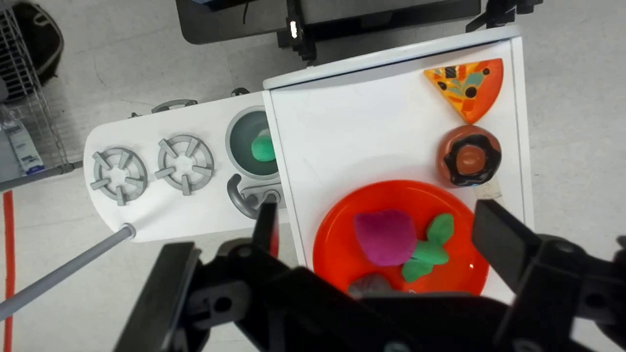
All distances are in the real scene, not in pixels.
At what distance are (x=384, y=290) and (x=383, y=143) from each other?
0.509ft

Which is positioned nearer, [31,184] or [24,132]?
[24,132]

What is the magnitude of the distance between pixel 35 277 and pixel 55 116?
70.8cm

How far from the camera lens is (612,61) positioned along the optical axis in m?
1.005

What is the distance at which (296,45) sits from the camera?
430 millimetres

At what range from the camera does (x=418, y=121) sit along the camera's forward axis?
366 millimetres

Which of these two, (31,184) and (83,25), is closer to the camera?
(83,25)

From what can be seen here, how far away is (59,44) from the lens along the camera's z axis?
1250 millimetres

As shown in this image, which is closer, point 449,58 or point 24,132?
point 449,58

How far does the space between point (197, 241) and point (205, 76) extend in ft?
2.013

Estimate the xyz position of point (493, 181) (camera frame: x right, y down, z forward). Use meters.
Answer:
(0.186, 0.005, 0.369)

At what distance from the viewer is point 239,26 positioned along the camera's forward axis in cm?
47.2

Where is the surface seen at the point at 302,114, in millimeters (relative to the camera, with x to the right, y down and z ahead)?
(-10, -66, 381)

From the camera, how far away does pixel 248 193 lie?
80.8cm

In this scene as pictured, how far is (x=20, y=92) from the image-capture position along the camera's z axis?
1.226m

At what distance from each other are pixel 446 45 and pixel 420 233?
0.636 feet

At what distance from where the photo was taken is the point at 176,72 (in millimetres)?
1212

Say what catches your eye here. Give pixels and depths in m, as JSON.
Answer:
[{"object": "brown donut", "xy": [471, 159], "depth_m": 0.343}, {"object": "grey faucet", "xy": [239, 198], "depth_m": 0.659}, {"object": "pizza slice", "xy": [472, 88], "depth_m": 0.335}, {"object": "purple plush toy", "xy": [386, 236], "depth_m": 0.355}, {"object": "round grey-green sink", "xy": [240, 142], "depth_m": 0.791}, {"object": "orange-red bowl", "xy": [332, 215], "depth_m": 0.387}]
